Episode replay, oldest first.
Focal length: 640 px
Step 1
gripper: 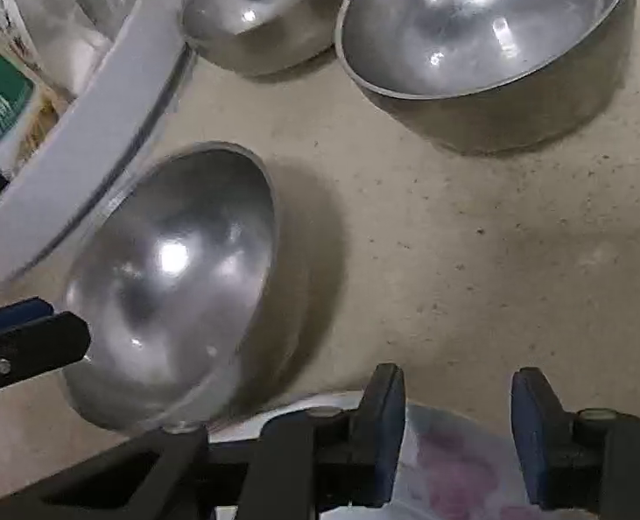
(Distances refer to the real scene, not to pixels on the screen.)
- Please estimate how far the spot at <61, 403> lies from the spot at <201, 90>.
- Roughly 19.6 cm in a straight line.
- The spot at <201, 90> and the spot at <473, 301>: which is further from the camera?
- I'd go with the spot at <201, 90>.
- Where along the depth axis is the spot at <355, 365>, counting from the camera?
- Close to 22.6 cm.
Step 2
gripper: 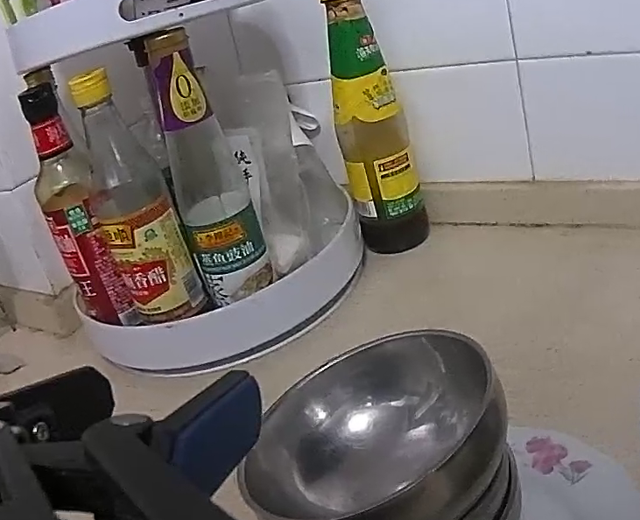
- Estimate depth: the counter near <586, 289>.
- Roughly 49.8 cm from the viewpoint.
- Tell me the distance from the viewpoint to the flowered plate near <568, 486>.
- Around 29.7 cm.
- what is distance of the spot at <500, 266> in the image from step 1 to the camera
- 21.3 cm or so.
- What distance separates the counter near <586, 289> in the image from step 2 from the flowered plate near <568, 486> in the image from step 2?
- Roughly 24.1 cm in a straight line.
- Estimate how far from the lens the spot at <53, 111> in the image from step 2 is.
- The spot at <53, 111> in the image from step 2 sits about 49.3 cm away.
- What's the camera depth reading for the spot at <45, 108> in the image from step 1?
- I'd say 34.9 cm.
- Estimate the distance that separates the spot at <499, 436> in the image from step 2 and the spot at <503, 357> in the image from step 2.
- My estimate is 23.3 cm.
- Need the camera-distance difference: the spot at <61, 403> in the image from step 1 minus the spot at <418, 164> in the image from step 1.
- Close to 5.5 cm.
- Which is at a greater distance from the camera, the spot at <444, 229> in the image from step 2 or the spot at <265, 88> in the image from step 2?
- The spot at <444, 229> in the image from step 2 is the farther one.
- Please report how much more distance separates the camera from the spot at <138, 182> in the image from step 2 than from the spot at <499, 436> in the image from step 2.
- Approximately 25.2 cm.
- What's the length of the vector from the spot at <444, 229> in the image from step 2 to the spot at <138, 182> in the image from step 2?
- approx 31.9 cm
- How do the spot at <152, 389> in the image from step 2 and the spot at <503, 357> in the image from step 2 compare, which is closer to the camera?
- The spot at <503, 357> in the image from step 2 is nearer the lens.
